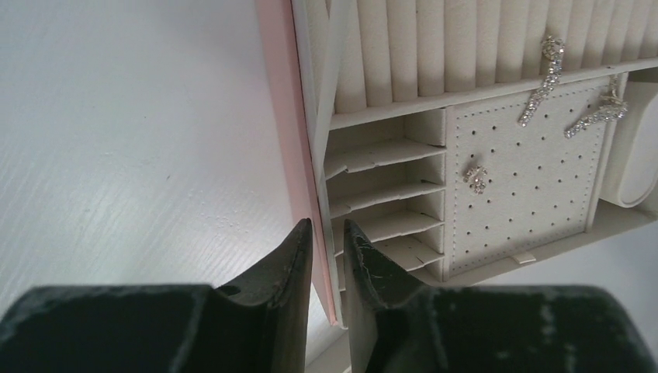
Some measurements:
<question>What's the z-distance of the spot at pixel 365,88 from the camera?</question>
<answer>About 0.143 meters</answer>
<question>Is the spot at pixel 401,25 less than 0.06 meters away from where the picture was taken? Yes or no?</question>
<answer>No</answer>
